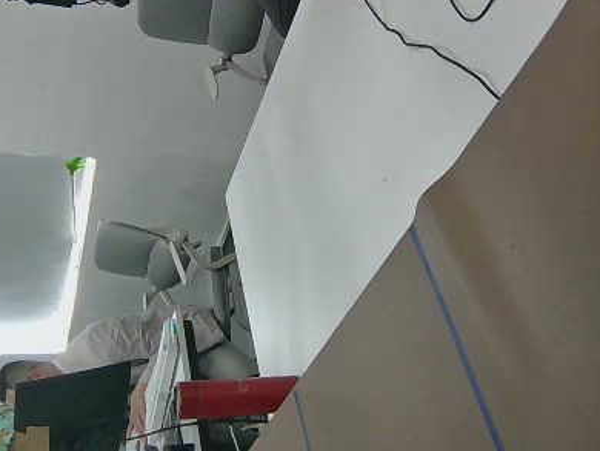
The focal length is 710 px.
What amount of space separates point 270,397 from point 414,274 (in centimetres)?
57.3

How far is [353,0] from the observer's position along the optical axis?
1145 millimetres

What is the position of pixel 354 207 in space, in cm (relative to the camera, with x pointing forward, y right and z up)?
(112.6, 8.6, 2.9)

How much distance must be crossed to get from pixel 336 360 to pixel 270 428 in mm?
278

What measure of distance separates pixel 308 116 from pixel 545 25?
2.008 feet

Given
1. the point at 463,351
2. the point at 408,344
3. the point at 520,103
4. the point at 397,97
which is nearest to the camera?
the point at 520,103

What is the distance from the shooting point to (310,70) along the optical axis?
1299mm

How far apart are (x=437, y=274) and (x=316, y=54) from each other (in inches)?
26.11

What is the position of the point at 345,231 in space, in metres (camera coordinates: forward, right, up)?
(1.152, 0.073, -0.009)

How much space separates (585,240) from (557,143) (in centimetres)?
8.2

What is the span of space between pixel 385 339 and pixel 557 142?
33.9cm

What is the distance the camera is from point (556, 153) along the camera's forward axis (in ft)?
1.900

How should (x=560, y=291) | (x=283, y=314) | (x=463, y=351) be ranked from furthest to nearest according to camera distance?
(x=283, y=314)
(x=463, y=351)
(x=560, y=291)

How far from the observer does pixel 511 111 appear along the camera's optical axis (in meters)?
0.628

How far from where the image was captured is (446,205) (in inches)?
28.12

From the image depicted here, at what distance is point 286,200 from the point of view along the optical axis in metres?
1.387

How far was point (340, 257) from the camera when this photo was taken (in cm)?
116.8

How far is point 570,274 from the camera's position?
22.29 inches

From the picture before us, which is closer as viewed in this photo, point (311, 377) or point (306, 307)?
point (311, 377)

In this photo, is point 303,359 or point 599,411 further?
point 303,359

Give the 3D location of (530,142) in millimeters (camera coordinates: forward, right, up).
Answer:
(608, 195, 71)

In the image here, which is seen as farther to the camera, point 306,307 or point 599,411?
point 306,307

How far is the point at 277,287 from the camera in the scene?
142.8cm
